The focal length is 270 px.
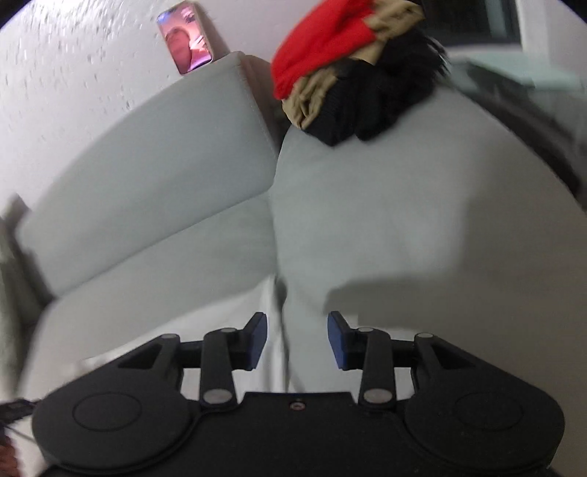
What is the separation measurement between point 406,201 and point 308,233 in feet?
0.334

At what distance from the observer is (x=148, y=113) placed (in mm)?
372

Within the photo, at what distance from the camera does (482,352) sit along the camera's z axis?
0.391ft

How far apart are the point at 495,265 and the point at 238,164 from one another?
0.381 metres

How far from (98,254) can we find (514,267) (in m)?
0.680

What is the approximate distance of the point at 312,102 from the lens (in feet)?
0.951

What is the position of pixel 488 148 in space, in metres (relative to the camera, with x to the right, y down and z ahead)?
(0.166, -0.093, 0.181)

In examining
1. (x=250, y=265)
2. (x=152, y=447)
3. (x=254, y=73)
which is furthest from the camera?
(x=254, y=73)

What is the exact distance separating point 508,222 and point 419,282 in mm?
79

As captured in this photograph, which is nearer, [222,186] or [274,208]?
[274,208]

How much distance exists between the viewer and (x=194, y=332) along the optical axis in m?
0.291

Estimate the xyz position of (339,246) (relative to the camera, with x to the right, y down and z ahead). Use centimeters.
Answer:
(3.4, -0.6, 22.4)

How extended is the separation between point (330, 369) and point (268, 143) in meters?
0.347

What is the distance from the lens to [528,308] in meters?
0.114

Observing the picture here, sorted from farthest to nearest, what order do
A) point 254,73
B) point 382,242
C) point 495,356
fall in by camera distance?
1. point 254,73
2. point 382,242
3. point 495,356

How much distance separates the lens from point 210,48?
0.371 m

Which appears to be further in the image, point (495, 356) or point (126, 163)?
point (126, 163)

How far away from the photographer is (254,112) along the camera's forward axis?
38.1 cm

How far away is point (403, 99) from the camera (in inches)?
9.45

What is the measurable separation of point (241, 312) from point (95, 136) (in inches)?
22.43

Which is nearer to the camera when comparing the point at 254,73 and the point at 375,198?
the point at 375,198

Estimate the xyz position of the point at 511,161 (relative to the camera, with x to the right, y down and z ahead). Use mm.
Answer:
(178, -78, 165)

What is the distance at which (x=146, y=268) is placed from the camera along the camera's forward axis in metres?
0.422
